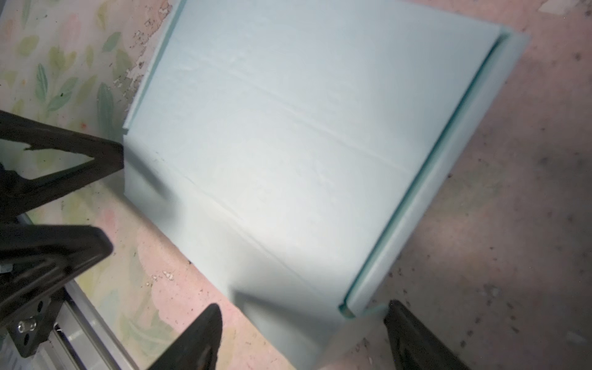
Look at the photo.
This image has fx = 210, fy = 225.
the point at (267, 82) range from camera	9.3 centimeters
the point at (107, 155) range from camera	12.8 centimeters
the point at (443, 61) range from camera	6.8 centimeters
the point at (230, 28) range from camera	10.2 centimeters
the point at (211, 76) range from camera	10.4 centimeters
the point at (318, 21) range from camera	8.6 centimeters
